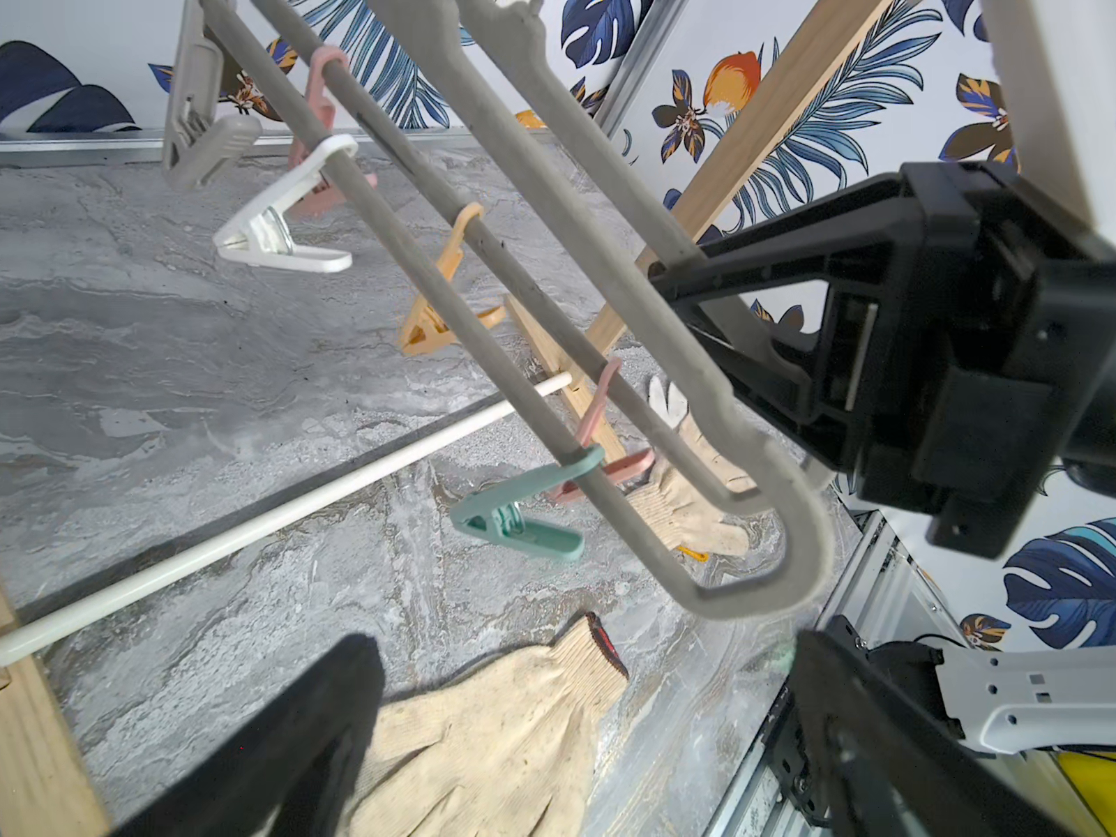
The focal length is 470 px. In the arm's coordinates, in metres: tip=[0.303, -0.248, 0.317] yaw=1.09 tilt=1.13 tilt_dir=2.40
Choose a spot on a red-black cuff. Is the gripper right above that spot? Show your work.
Red-black cuff: at (607, 648)
Going straight down, the gripper lands at: (375, 710)
Gap right in the picture ≈ 0.177 m
Gap up in the picture ≈ 0.045 m
Picture right, in the arm's axes = (cos(yaw), sin(yaw)) = (cos(1.09), sin(1.09)) = (0.462, 0.887)
Picture up, in the arm's axes = (-sin(yaw), cos(yaw)) = (-0.887, 0.462)
Move = gap right * picture right + gap up * picture up = 0.177 * (0.462, 0.887) + 0.045 * (-0.887, 0.462) = (0.042, 0.178) m
Target = tip + move = (0.303, -0.248) + (0.042, 0.178) = (0.345, -0.070) m
Distance to move = sqrt(0.042^2 + 0.178^2) = 0.183 m
Lined up (within 0.02 m)? 0.183 >= 0.02, so no
